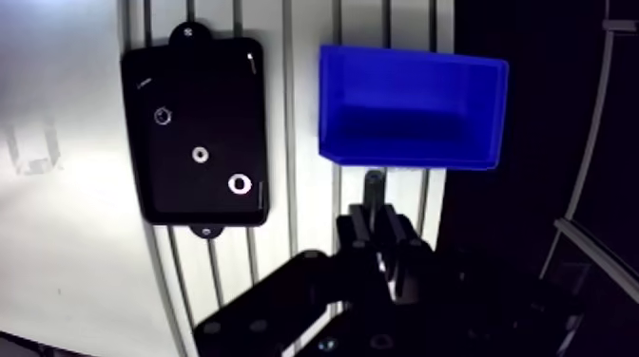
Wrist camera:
1. how about pixel (317, 99), is it farther than 9 in from the camera
Yes.
2. Of pixel (251, 239) and pixel (599, 41), which sits deeper in the scene?
Pixel (599, 41).
3. In this picture, how far from the camera is pixel (522, 234)? No need to be exact.
59 in.
